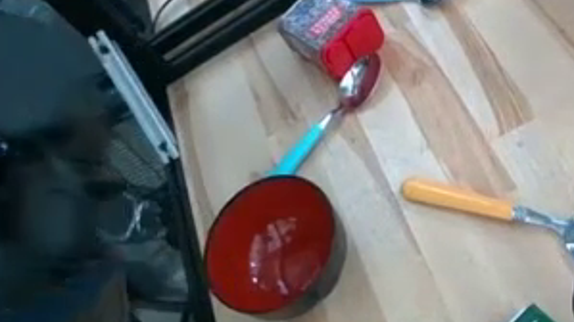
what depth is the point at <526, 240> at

0.445 meters.

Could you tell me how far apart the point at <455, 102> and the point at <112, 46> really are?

0.356 meters.

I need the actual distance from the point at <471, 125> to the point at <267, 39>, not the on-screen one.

0.269 meters.

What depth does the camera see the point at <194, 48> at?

0.724 meters.

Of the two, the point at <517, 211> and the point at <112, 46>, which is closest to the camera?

The point at <517, 211>.

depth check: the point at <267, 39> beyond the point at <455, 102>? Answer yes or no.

Yes.

